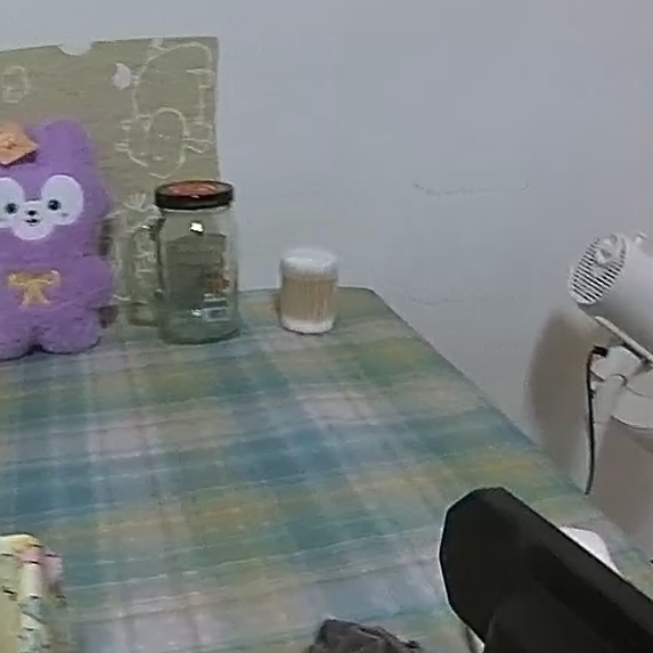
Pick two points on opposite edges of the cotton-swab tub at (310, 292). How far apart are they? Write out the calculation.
True span ≈ 8.3 cm
Edge pixels: (305, 334), (309, 249)
Span in the image = √((309 - 305)² + (334 - 249)²) = 85 px
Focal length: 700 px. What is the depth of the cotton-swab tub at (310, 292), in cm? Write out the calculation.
Depth = focal length × true span / span in the image = 700 × 8.3 / 85 = 68.4 cm
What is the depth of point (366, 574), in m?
0.382
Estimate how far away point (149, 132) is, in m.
0.668
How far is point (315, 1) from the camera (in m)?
0.631
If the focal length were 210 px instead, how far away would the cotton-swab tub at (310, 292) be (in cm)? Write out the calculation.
Depth = focal length × true span / span in the image = 210 × 8.3 / 85 = 20.5 cm
